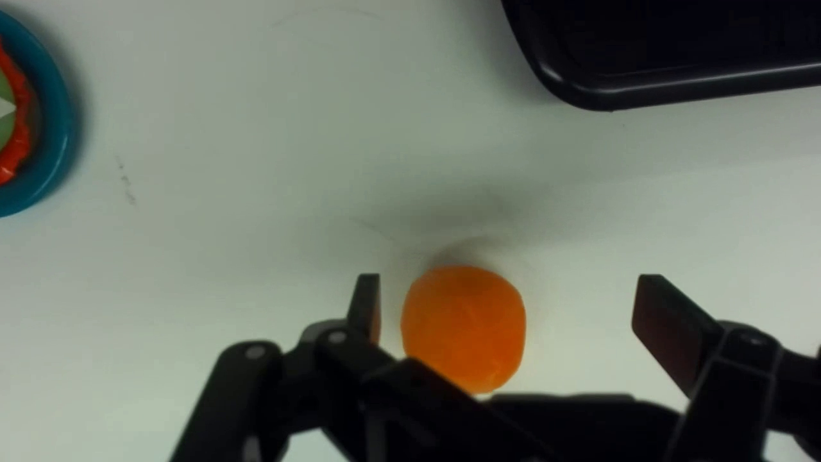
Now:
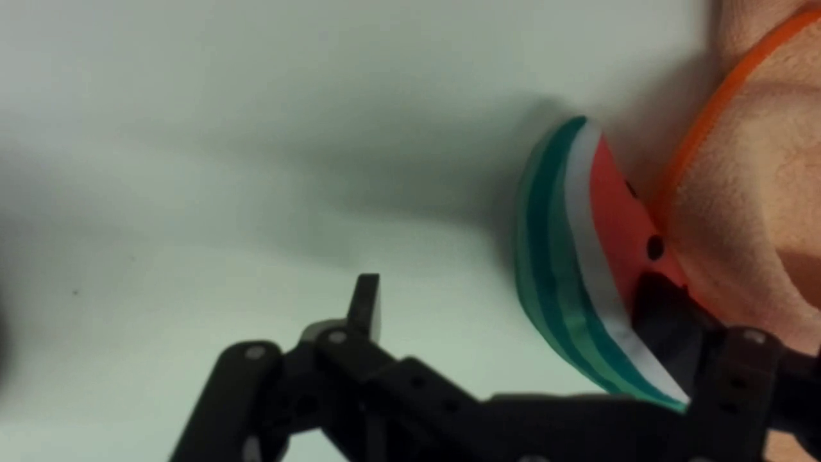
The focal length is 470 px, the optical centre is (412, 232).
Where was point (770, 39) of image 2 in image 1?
out of view
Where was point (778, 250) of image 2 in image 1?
out of view
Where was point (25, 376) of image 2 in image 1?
out of view
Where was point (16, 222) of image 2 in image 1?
out of view
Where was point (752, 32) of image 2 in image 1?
out of view
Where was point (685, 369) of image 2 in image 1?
on the gripper
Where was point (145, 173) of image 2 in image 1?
out of view
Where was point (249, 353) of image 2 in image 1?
on the gripper
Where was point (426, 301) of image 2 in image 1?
out of view
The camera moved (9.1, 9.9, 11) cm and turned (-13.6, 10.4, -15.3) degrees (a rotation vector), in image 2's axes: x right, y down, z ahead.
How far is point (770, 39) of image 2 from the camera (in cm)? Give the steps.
Same point in image 1: out of view, so can't triangulate
Depth by eye ~ 15.7 cm
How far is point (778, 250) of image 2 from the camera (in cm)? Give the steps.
Same point in image 1: out of view, so can't triangulate
Depth by eye ~ 17.5 cm
